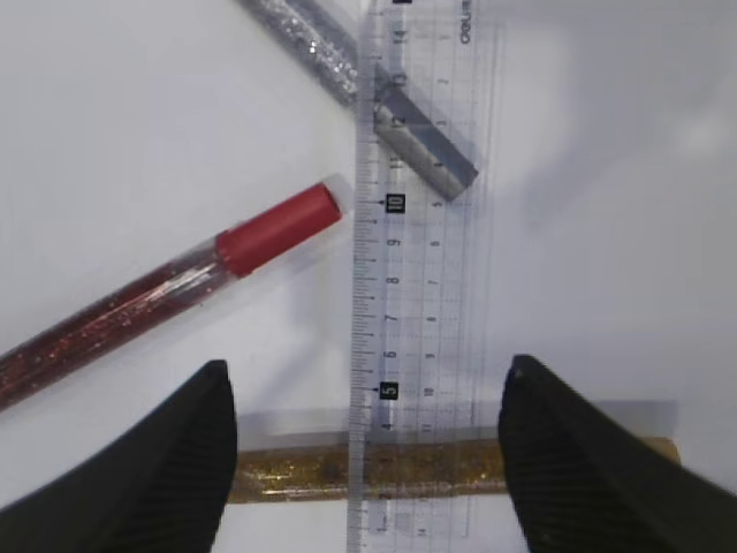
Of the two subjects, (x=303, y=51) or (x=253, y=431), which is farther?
(x=253, y=431)

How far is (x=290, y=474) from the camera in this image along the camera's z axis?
16.2 centimetres

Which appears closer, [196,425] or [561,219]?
[196,425]

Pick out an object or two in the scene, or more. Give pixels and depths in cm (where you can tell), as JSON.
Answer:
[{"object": "silver glitter glue", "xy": [346, 81], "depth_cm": 14.4}, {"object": "red glitter glue", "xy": [161, 294], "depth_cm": 15.3}, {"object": "clear ruler", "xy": [420, 265]}, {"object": "gold glitter glue", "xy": [425, 464], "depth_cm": 15.8}]

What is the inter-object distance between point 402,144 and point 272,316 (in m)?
0.063

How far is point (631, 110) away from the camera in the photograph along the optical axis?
5.97 inches

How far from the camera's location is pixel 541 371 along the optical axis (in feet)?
0.355

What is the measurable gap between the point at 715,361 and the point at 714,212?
0.042m

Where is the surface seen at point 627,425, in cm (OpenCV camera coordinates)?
(7.4, 4.9, 16.4)

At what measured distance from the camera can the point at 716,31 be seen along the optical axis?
148 mm

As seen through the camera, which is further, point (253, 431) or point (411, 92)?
point (253, 431)

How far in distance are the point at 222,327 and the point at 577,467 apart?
112 millimetres

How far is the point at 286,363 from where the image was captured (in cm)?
16.7

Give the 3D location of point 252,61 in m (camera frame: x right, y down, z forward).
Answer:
(-0.032, -0.053, 0.155)

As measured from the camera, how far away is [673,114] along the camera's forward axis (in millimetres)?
151

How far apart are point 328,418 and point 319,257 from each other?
0.160 feet

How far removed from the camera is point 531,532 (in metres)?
0.103

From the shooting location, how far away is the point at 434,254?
152 mm
